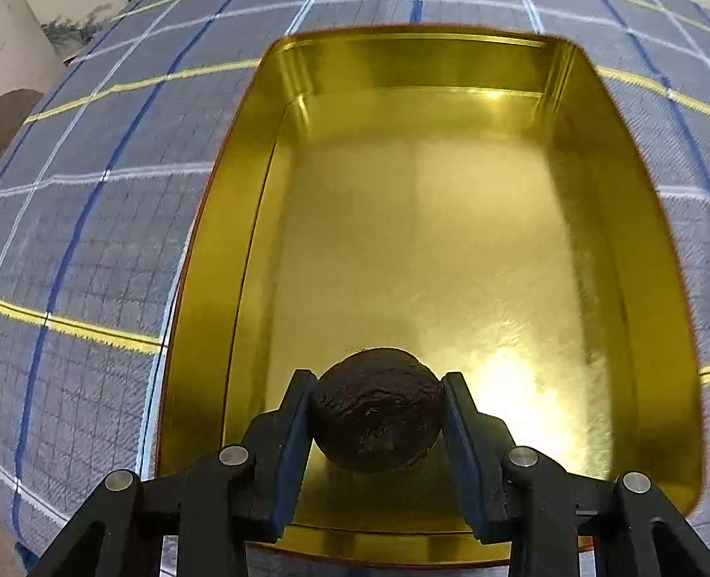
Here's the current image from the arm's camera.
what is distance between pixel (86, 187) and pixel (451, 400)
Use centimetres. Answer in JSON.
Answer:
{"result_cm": 27.6}
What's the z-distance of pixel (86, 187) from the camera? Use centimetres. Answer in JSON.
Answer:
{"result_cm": 22.9}
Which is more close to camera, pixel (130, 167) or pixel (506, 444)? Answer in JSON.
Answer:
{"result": "pixel (506, 444)"}
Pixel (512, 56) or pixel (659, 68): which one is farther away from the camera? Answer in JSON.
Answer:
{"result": "pixel (659, 68)"}
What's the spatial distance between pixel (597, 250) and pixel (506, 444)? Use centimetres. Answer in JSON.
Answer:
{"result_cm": 12.6}
